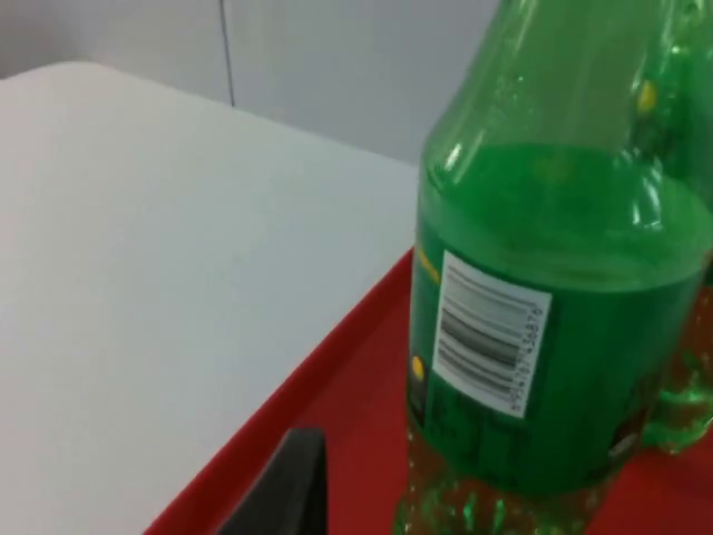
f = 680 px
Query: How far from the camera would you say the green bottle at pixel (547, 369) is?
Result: 5.3 inches
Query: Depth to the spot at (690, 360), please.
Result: 9.8 inches
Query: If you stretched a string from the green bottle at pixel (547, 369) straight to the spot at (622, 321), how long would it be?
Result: 0.7 inches
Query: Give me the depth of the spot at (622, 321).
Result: 5.1 inches
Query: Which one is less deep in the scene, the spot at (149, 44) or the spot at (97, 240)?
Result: The spot at (97, 240)
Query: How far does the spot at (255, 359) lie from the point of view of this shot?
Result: 13.0 inches
